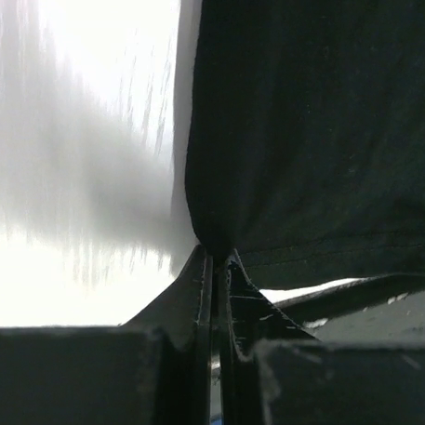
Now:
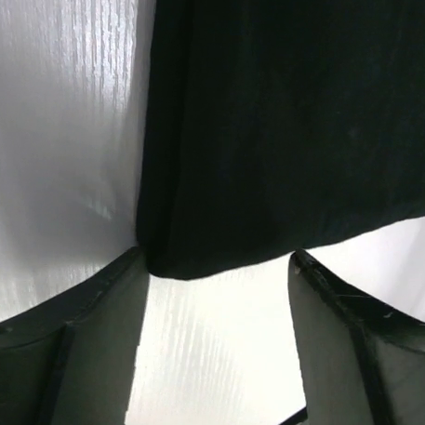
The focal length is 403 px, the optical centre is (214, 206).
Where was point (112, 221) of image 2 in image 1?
moved
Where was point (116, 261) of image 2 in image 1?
on the gripper
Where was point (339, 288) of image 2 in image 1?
on the gripper
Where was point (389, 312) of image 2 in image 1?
on the gripper
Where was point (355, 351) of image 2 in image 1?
on the gripper
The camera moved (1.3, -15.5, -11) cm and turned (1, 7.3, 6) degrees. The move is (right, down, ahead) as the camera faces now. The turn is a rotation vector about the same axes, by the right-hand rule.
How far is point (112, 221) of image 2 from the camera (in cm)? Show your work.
Match in image 1: it moved, so can't triangulate
Depth ~ 13.6 cm
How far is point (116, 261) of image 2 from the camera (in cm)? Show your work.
Match in image 1: it moves with the camera, so can't triangulate
Depth ~ 12.5 cm
